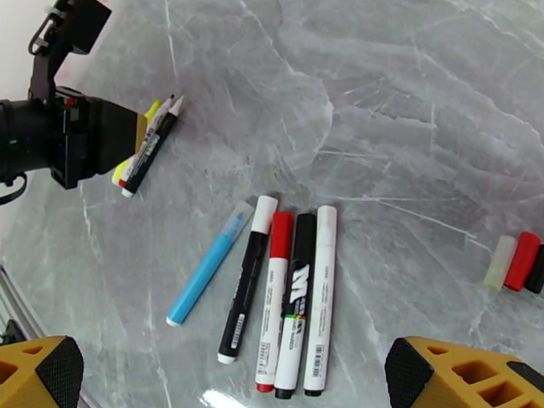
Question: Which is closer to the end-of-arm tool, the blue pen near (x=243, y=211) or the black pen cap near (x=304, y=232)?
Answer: the black pen cap

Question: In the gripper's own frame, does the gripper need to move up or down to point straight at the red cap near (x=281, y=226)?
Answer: down

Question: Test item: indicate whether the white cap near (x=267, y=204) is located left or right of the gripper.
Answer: right

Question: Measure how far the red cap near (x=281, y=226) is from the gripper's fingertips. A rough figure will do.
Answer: 8 inches

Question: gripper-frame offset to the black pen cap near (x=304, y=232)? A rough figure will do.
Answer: right 2 inches, down 3 inches, forward 7 inches

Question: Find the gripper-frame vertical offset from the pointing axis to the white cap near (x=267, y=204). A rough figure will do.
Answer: down 3 inches

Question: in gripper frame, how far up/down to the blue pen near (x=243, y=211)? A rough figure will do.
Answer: down 3 inches

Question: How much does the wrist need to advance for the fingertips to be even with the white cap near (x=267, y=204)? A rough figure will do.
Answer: 8 inches

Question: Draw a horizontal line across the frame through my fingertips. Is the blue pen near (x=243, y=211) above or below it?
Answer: above

